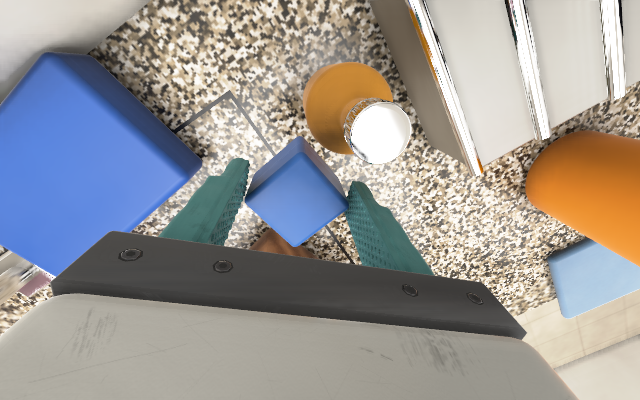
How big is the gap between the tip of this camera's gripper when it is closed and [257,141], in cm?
13.8

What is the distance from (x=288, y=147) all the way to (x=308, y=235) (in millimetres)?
63

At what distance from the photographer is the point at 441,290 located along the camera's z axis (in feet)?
0.255

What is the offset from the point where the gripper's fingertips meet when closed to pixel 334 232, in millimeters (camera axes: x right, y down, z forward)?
(34, 53, 175)

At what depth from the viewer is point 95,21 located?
215 mm

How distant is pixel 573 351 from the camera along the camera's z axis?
2.108 m

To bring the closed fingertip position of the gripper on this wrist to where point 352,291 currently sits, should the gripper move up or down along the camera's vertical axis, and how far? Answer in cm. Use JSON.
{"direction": "down", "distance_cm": 3.3}

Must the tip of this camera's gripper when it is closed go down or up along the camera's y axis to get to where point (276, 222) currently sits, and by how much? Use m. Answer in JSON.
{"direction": "down", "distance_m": 0.024}

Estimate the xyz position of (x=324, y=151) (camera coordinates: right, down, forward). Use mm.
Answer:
(5, -56, 310)

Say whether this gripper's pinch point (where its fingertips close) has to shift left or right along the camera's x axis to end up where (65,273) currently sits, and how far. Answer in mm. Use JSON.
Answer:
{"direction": "left", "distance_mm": 37}

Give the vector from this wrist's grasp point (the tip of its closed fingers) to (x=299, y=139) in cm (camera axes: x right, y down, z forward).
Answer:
(0.0, -3.3, 0.1)

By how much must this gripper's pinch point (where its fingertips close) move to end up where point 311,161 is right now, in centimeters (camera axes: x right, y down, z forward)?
(0.9, -1.4, -2.6)

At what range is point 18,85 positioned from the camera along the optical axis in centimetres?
21.1

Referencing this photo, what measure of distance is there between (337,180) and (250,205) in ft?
0.220

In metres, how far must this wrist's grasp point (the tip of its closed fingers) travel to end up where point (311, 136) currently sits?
0.132

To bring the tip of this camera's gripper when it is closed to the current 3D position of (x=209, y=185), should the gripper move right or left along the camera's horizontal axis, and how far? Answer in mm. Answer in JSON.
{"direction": "left", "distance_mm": 38}

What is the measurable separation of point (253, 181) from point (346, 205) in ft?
0.217

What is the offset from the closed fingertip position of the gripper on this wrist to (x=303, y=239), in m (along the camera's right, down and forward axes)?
(0.003, 0.036, -0.005)

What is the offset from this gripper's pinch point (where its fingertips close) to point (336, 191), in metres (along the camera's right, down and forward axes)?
(0.025, 0.004, -0.017)

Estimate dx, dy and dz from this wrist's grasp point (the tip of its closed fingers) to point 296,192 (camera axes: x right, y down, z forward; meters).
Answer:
(0.000, 0.005, -0.020)
